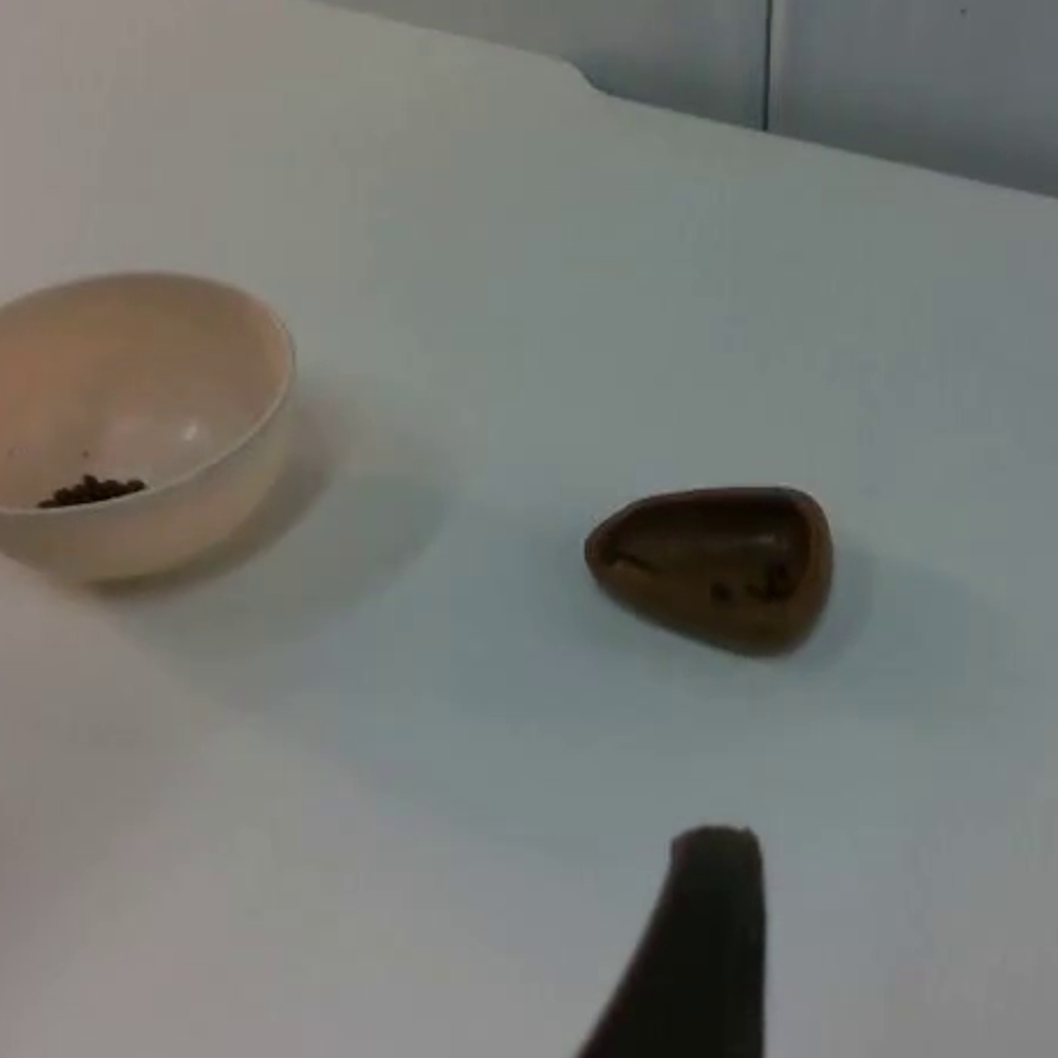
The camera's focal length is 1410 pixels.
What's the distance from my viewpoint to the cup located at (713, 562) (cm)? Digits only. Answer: 54.9
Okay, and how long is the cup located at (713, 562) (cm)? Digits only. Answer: 9.2
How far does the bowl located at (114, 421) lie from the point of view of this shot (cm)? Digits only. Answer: 61.0
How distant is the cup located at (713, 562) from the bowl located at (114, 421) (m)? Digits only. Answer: 0.269
